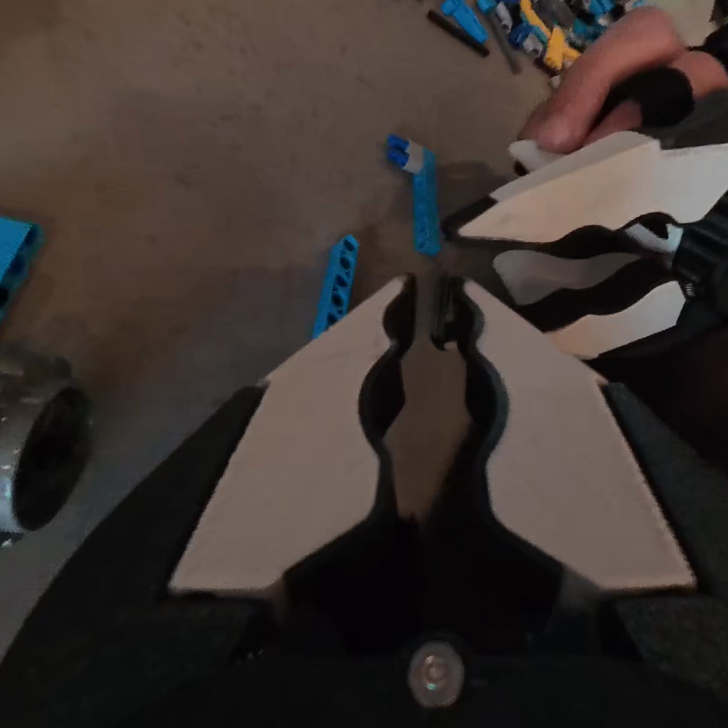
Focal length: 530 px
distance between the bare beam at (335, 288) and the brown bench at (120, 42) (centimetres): 10
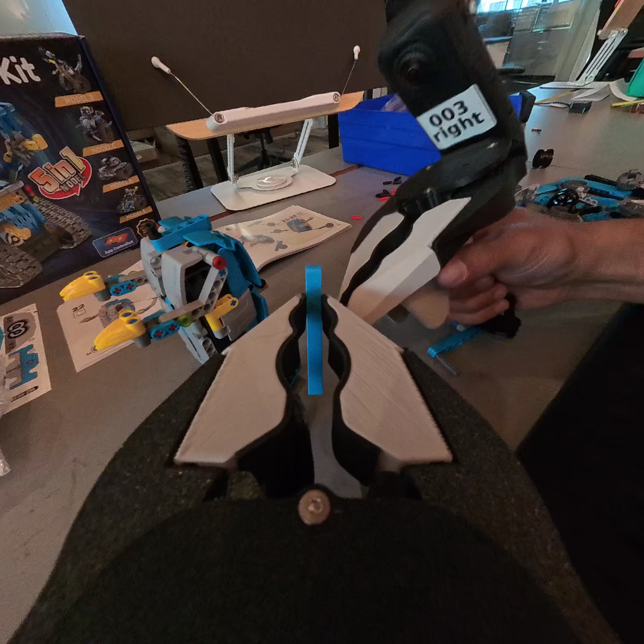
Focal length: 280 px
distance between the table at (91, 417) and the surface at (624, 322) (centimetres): 44
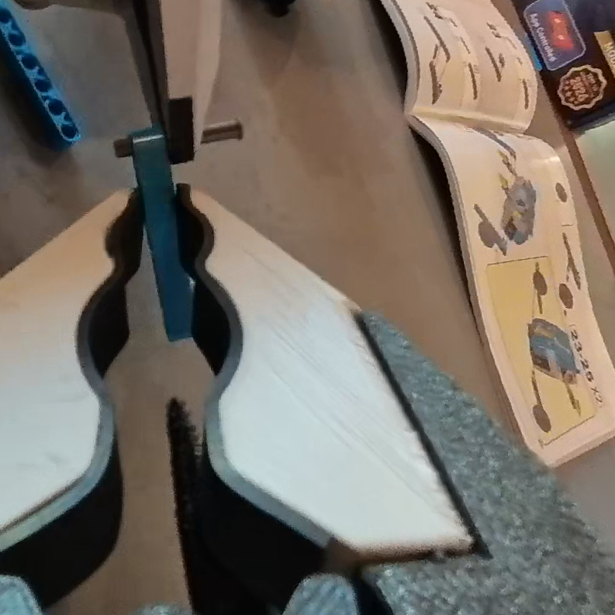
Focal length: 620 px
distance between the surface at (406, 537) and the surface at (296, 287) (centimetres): 4
